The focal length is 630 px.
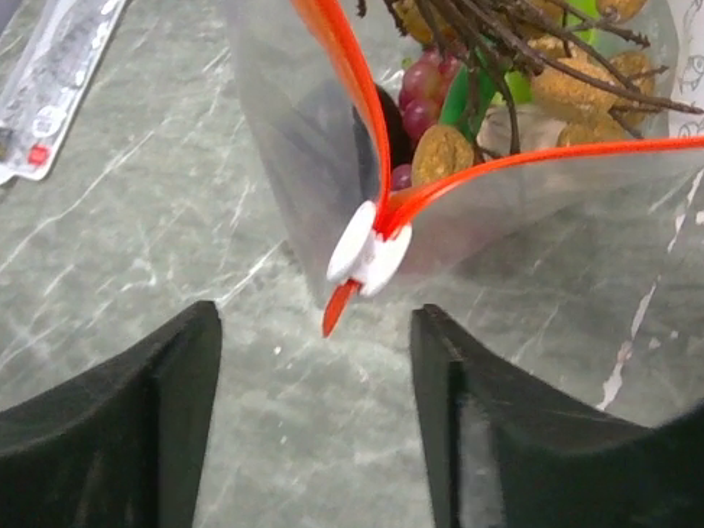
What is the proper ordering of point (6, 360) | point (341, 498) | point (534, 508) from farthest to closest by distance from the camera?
point (6, 360) → point (341, 498) → point (534, 508)

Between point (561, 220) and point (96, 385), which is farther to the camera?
point (561, 220)

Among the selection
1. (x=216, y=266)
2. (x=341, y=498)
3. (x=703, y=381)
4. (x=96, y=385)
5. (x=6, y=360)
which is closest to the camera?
(x=96, y=385)

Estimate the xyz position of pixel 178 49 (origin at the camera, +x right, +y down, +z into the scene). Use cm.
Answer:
(-11.6, -14.3, 41.2)

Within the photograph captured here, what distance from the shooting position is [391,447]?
0.949ft

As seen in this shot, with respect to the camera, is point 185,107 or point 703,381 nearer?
point 703,381

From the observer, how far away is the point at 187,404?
12.7 cm

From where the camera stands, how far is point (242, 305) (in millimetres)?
338

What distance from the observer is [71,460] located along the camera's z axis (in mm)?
73

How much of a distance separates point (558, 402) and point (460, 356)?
22 millimetres

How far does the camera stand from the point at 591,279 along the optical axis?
0.280 meters

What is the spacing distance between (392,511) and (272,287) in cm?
12.6

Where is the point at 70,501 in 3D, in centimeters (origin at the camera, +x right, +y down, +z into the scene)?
(-3.3, 2.8, 7.3)

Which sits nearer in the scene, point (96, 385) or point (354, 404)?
point (96, 385)

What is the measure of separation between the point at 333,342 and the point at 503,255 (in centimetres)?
9.3

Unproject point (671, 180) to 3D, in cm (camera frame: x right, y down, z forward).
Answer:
(14.3, -3.8, 28.1)

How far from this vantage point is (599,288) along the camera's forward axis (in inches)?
10.95

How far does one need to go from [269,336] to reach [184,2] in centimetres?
24.9

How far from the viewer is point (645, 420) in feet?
0.845

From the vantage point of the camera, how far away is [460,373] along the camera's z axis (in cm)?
10.0

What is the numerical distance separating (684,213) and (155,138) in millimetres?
302

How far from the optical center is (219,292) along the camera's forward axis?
34.5 centimetres

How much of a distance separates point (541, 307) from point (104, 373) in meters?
0.222
